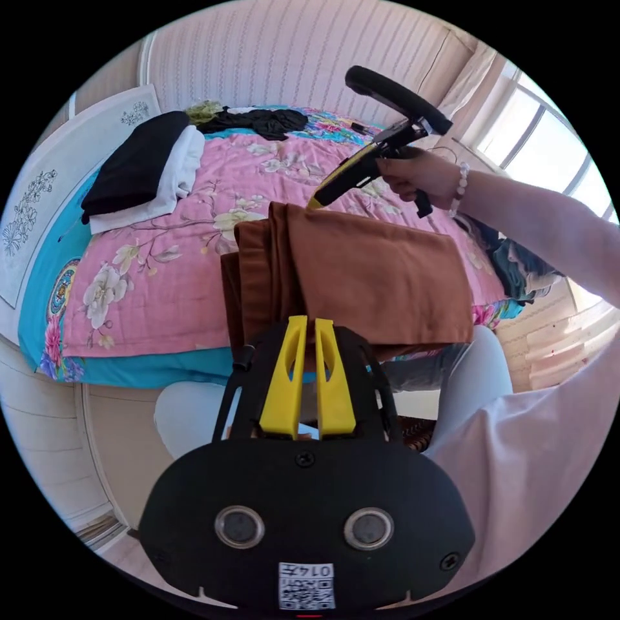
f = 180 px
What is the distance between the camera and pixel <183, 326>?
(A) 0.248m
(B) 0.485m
(A)

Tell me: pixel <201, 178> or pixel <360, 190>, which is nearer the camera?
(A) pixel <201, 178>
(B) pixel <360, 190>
(A)

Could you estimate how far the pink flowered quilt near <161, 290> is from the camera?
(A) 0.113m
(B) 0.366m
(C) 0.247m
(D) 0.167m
(C)

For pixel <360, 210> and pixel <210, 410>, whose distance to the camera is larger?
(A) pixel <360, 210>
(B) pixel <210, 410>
(A)

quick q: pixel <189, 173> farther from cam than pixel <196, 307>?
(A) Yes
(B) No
(A)

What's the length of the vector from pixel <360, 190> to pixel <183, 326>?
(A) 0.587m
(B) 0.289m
(A)

